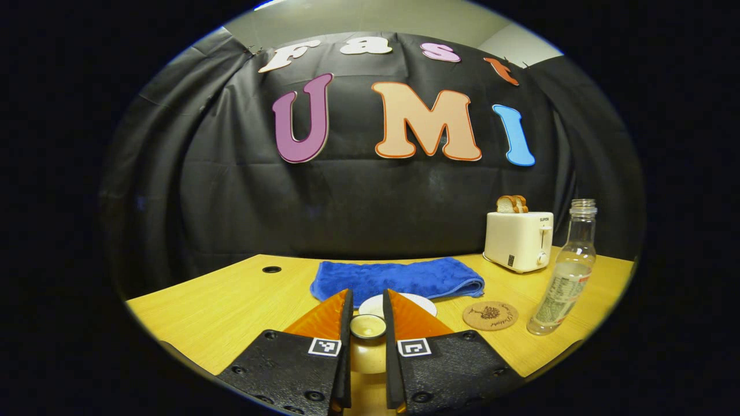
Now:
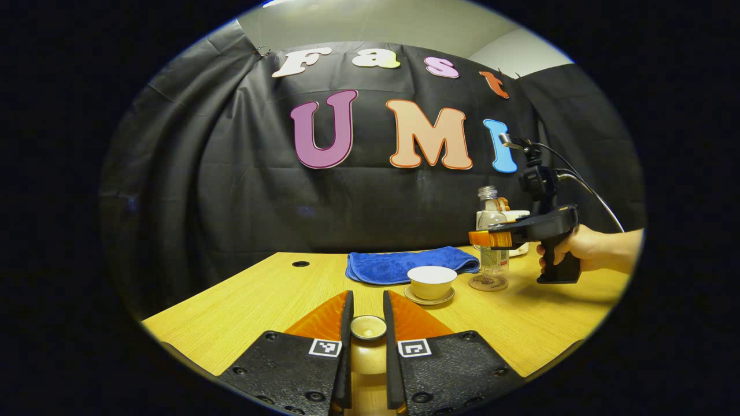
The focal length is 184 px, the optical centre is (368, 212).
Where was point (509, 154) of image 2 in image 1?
[525, 144]
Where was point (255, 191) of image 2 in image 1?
[236, 189]
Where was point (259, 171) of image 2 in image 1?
[240, 169]
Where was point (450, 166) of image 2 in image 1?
[453, 156]
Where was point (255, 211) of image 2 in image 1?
[235, 211]
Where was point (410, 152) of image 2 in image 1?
[401, 140]
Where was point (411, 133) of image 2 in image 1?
[402, 118]
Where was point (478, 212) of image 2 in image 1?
[490, 214]
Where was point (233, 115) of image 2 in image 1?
[218, 112]
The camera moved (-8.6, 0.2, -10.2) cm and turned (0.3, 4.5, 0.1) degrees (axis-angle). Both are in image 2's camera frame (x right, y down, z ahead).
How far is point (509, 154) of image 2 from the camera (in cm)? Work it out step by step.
Match in image 1: (525, 144)
Lens distortion: too large to triangulate
Depth ≈ 63.0 cm
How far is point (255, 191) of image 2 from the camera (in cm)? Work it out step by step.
Match in image 1: (236, 189)
Lens distortion: too large to triangulate
Depth ≈ 58.4 cm
